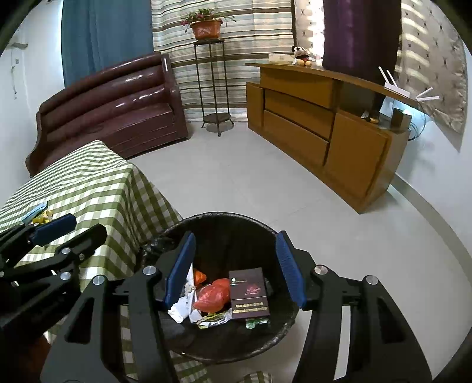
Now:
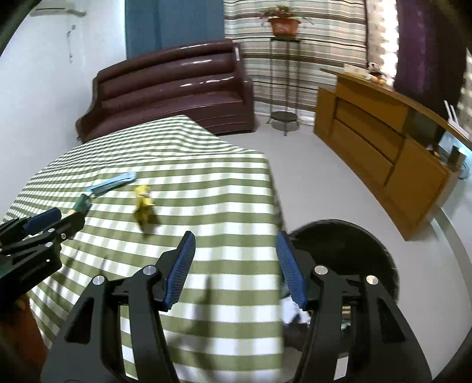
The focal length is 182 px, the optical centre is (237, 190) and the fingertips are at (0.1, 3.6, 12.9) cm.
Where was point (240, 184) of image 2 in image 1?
[100, 195]
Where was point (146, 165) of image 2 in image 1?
[53, 194]
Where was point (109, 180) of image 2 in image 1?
[31, 211]
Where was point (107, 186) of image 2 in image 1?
[30, 216]
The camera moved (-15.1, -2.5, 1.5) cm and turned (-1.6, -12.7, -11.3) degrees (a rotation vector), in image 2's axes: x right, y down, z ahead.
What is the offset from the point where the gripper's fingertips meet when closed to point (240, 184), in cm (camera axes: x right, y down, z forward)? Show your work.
Match in image 1: (100, 195)
Lens distortion: too large to triangulate
Estimated depth ≈ 23.1 cm
Right of the camera = (x - centre x) * depth / focal length = (240 - 237) * 23.1 / 182 = 0.4 cm
Down from the camera = (y - centre y) * depth / focal length = (184 - 190) * 23.1 / 182 = -0.8 cm
From the fingertips = (right, down, depth) - fingertips = (0.4, -0.8, 23.1) - (0.1, 3.6, 12.9) = (0.3, -4.4, 10.2) cm
Is that point where the fingertips would close? no
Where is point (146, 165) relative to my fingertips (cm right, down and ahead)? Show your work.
Match in image 1: (53, 194)
Lens distortion: too large to triangulate
Estimated depth ≈ 28.1 cm
Right of the camera ≈ -15.4 cm
Down from the camera ≈ -4.1 cm
From the fingertips = (right, down, depth) - fingertips = (-15.4, -4.1, 28.1) - (0.1, 3.6, 12.9) = (-15.5, -7.7, 15.2) cm
Is that point where the fingertips would close? no
